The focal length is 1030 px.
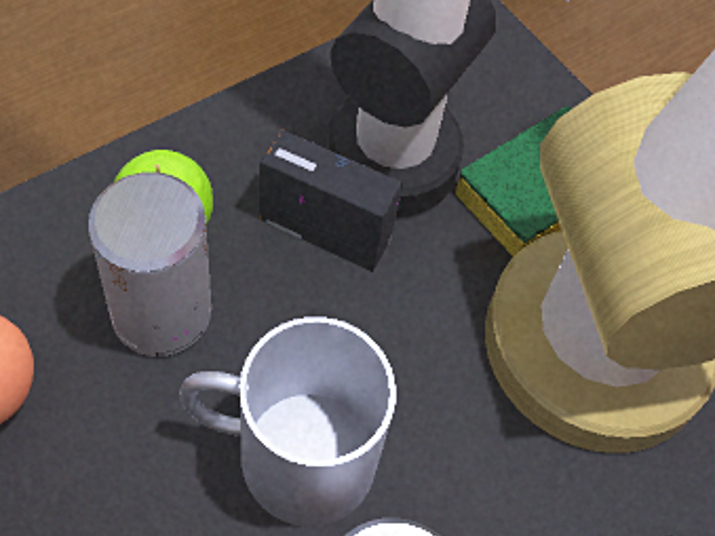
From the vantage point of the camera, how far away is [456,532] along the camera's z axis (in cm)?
63.7

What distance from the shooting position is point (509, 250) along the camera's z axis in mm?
729

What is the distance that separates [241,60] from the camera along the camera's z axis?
1.981 meters

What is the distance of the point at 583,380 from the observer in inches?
25.69

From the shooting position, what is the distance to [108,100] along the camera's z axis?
1.907m

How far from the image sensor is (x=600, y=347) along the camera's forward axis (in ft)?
2.028

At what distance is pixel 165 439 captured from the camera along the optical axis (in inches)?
25.48

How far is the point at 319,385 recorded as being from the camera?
2.134 feet
